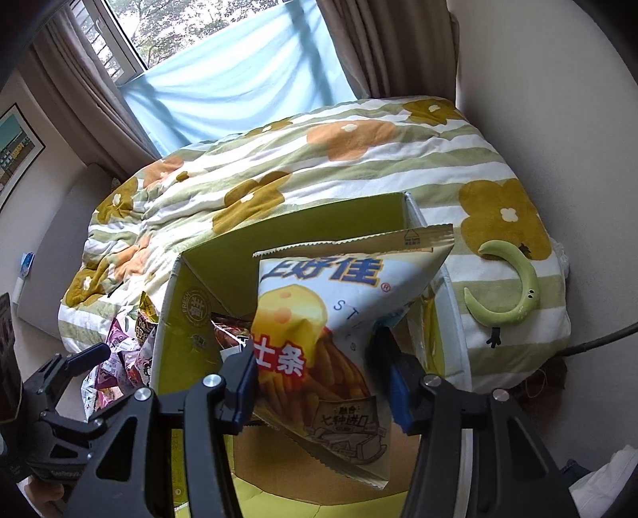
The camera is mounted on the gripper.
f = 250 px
pixel (453, 135) depth (from camera): 0.61 meters
dist pixel (331, 216) to pixel (442, 352): 0.14 meters
the green crescent-shaped plush range from camera: 0.36 meters
